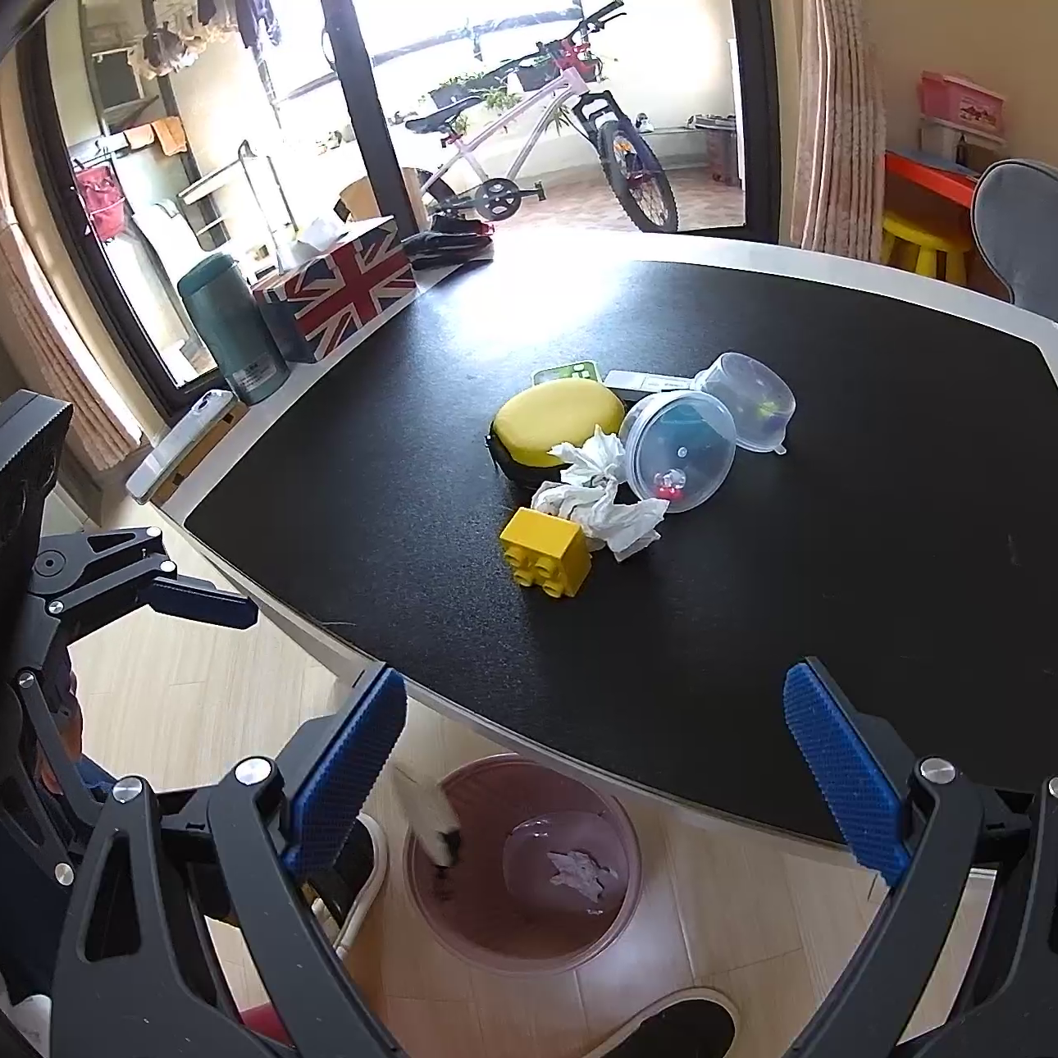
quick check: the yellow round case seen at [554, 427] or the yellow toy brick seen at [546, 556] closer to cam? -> Between the yellow round case seen at [554, 427] and the yellow toy brick seen at [546, 556], the lens is nearest to the yellow toy brick.
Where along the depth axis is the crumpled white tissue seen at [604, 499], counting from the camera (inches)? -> From the viewpoint of this photo, the crumpled white tissue seen at [604, 499] is 8.2 inches away.
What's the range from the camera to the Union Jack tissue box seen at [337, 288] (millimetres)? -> The distance between the lens and the Union Jack tissue box seen at [337, 288] is 427 millimetres.
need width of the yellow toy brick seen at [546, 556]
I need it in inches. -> The yellow toy brick seen at [546, 556] measures 1.7 inches across.
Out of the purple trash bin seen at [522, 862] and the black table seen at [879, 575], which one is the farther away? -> Of the purple trash bin seen at [522, 862] and the black table seen at [879, 575], the one farther from the camera is the purple trash bin.
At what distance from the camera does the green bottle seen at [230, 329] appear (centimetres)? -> Looking through the camera, the green bottle seen at [230, 329] is about 36.0 centimetres away.
